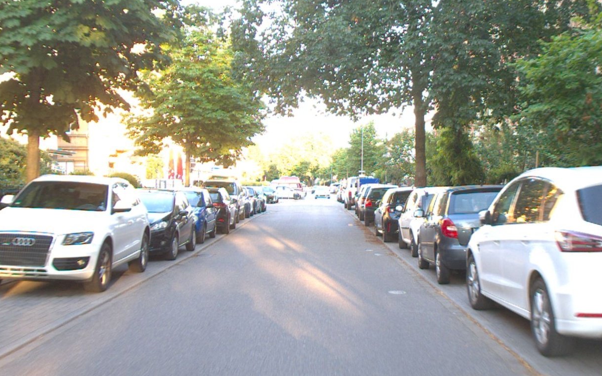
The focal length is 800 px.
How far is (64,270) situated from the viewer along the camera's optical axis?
1134 cm

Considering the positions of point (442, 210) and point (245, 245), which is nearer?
point (442, 210)

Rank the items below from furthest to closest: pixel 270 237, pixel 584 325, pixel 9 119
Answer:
pixel 270 237 → pixel 9 119 → pixel 584 325

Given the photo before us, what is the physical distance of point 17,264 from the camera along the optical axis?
11254 mm

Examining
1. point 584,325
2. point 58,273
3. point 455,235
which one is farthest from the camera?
point 455,235

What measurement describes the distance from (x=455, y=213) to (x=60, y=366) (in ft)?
23.4

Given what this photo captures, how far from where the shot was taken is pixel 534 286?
24.7 ft

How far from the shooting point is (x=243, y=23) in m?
24.4

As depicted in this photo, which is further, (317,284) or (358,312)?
(317,284)

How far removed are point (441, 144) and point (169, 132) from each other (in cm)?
1160

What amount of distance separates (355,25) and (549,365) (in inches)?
781

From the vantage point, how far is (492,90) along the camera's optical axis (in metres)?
26.2

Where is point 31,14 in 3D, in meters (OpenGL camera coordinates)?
(-4.71, 2.90, -14.24)

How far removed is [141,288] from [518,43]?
1732 cm

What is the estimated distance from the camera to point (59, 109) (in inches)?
624

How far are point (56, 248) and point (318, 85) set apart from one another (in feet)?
44.1

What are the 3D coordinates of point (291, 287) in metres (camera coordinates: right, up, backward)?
(-0.14, -1.45, -12.25)

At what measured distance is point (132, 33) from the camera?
16440 mm

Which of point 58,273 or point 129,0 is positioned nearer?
point 58,273

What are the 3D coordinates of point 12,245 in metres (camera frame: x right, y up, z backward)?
(-3.99, -0.76, -11.31)

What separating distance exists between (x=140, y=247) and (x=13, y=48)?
13.2 feet

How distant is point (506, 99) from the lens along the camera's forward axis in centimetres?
2343

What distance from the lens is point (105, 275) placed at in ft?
39.7
